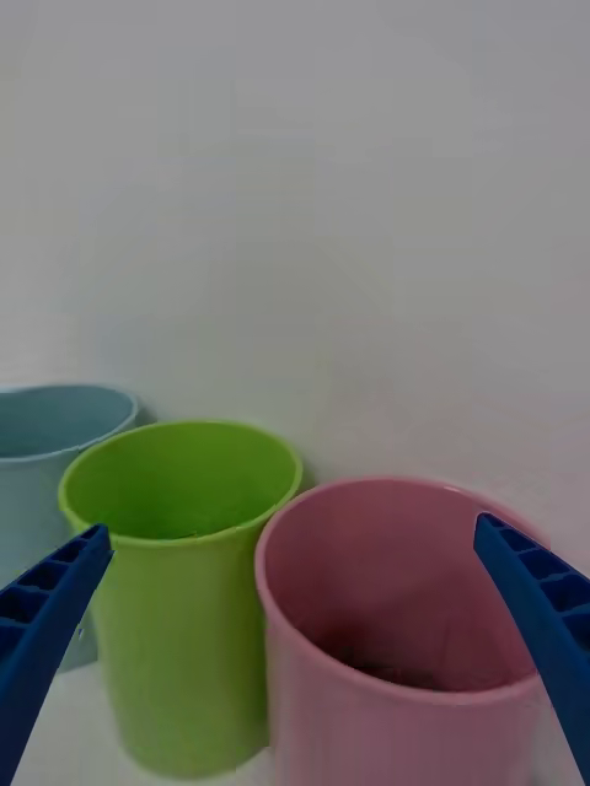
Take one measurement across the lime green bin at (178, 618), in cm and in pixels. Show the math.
True span ≈ 26.2 cm
Opposite edges: (142, 763), (189, 422)
Span in pixels = sqrt((189 - 142)^2 + (763 - 422)^2) = 344 px
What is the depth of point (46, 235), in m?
0.479
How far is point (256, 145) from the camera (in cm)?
32.8
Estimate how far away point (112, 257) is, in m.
0.439
